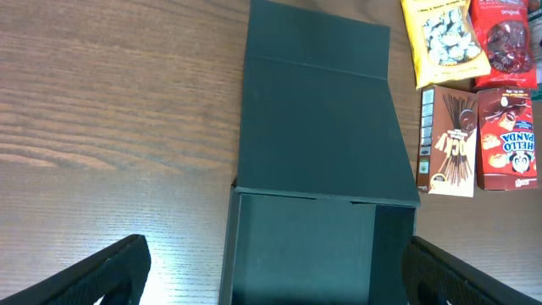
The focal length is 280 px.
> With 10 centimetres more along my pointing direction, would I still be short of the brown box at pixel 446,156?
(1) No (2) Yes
2
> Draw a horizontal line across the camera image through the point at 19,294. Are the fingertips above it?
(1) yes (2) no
1
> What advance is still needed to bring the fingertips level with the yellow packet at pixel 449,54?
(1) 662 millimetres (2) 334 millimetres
2
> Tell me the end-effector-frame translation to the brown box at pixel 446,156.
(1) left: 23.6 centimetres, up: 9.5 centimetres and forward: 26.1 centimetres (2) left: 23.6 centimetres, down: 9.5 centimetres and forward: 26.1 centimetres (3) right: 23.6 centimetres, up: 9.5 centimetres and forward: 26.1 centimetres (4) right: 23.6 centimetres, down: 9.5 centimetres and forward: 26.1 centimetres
4
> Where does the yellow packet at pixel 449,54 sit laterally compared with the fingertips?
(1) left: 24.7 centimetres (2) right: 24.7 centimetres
2
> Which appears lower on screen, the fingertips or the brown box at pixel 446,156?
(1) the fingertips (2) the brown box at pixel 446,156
1
